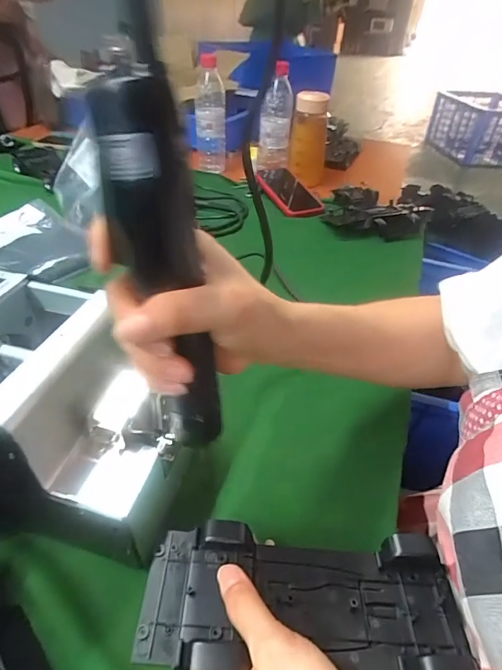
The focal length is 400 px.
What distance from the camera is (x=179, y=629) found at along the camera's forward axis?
0.23m

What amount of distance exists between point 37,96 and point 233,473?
120.3 cm

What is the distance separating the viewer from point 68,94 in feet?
3.39

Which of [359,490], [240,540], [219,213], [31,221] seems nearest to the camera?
[240,540]

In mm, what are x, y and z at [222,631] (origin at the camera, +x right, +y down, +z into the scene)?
(-16, 168, 229)

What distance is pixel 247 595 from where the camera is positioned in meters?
0.23

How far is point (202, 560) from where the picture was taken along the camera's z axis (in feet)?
0.85

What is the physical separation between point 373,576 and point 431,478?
16.67 inches

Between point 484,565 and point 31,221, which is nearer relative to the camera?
point 484,565

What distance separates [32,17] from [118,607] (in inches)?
52.41

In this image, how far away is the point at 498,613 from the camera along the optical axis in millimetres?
197

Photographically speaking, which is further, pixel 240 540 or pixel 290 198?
pixel 290 198

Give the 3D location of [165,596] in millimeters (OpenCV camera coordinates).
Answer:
(-51, 156, 241)

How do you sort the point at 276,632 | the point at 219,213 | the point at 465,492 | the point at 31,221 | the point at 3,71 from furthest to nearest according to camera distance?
the point at 3,71, the point at 219,213, the point at 31,221, the point at 465,492, the point at 276,632

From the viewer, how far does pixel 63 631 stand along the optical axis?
25.9 cm

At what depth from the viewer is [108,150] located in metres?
0.16

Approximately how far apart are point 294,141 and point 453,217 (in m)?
1.26

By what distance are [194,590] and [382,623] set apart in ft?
0.38

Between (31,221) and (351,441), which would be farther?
(31,221)

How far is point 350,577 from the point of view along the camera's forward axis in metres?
0.27

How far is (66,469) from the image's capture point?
25.8 cm

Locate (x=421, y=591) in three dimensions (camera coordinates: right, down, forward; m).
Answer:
(0.111, 0.167, 0.263)

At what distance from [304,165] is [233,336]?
2.509ft
